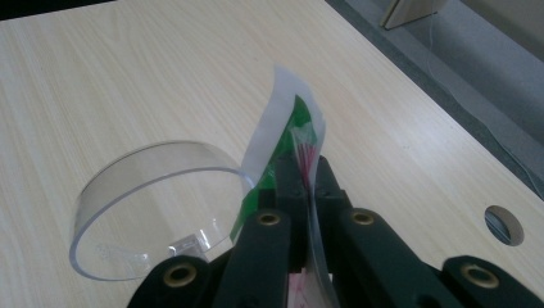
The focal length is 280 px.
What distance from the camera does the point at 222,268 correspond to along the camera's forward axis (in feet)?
0.207

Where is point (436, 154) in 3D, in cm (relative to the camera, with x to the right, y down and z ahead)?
(21.9, 0.1, 36.8)

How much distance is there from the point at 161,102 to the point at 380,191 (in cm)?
27.7

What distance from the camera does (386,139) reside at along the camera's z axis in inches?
14.31

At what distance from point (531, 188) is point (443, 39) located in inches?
37.26

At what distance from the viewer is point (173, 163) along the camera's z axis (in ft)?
0.330

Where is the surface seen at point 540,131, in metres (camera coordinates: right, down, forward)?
(1.362, -0.114, 1.402)

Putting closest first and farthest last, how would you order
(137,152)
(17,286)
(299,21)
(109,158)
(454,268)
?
(454,268), (137,152), (17,286), (109,158), (299,21)

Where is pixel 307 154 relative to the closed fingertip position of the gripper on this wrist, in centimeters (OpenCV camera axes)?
(0.4, -0.6, -1.6)

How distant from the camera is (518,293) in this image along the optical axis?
50 millimetres

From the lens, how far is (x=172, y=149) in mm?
106

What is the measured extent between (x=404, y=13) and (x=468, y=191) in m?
1.535

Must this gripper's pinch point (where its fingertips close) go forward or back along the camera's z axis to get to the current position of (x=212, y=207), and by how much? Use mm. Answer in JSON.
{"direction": "forward", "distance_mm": 165}

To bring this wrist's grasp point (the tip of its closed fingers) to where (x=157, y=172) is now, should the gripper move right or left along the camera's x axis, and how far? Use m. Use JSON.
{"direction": "left", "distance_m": 0.048}

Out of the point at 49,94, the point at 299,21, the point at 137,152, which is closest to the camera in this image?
the point at 137,152

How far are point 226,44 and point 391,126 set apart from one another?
0.840 ft

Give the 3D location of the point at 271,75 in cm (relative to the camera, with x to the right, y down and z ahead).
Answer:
(0.0, -10.8, 38.1)

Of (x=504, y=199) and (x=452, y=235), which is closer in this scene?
(x=452, y=235)

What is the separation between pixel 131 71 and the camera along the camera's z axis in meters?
0.342

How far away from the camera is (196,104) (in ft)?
1.099

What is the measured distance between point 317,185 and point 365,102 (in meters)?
0.336

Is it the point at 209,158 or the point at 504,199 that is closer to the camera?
the point at 209,158

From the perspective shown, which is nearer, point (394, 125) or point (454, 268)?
point (454, 268)

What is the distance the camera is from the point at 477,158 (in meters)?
0.379

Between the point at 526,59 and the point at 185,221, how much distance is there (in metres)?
2.282

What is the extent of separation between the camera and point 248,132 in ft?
1.080

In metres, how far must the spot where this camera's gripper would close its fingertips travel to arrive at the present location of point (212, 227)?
0.180
